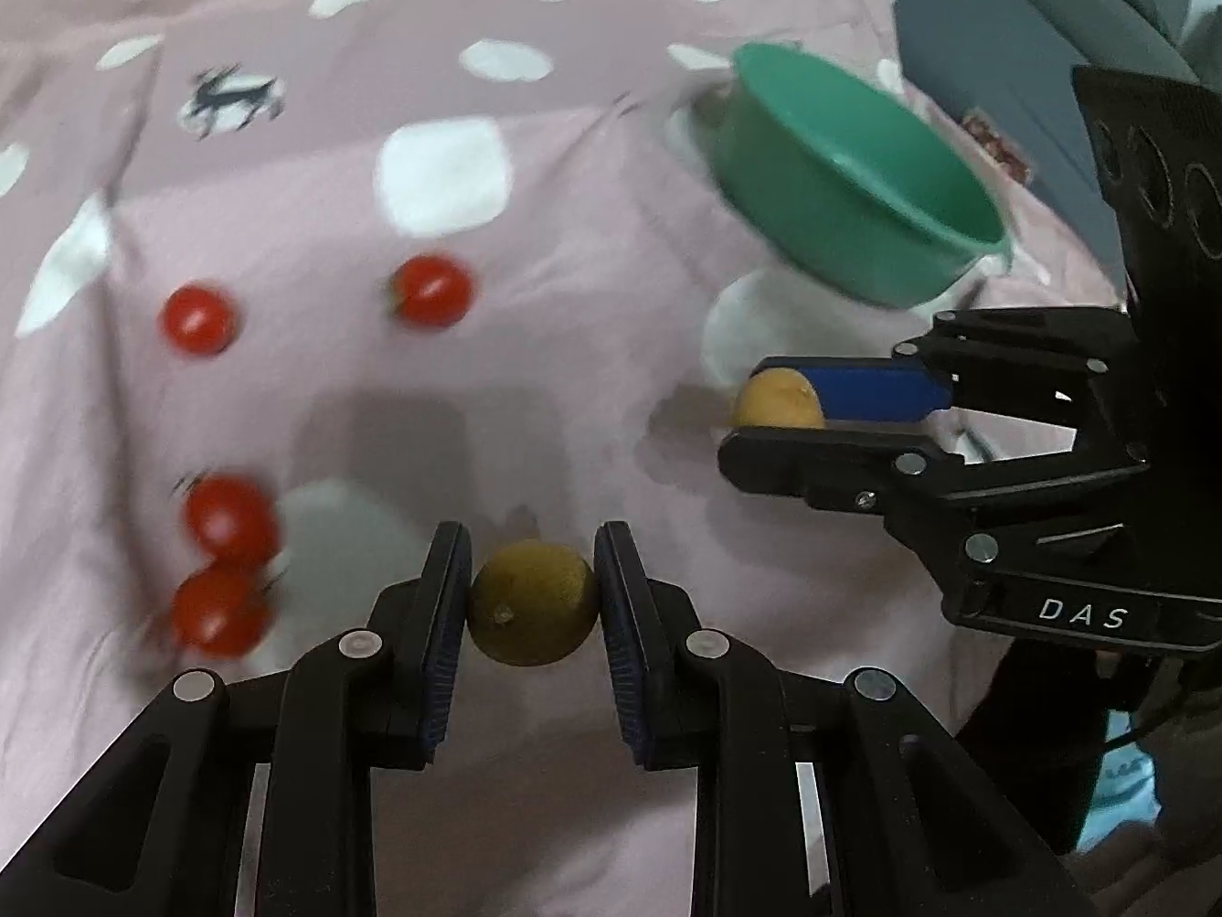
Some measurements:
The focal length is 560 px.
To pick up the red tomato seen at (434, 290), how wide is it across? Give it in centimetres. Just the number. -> 3.1
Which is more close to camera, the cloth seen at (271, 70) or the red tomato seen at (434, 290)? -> red tomato
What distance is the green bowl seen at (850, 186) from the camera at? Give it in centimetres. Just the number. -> 22.1
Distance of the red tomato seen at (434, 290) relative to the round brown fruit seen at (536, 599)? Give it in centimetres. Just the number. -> 13.2
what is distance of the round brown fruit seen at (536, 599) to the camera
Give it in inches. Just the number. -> 4.0
